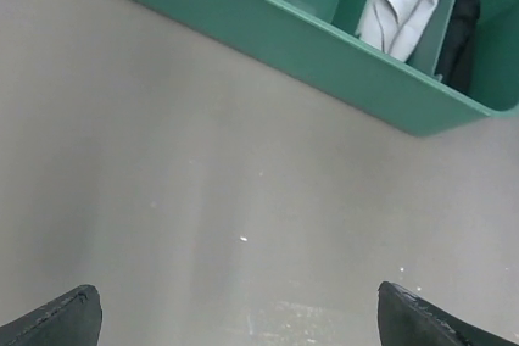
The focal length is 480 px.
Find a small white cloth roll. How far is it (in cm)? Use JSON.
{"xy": [400, 9], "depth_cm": 33.6}
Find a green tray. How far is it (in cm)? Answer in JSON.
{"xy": [280, 1], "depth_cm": 27.2}
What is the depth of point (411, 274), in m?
0.374
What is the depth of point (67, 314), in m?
0.121
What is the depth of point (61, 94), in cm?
31.9
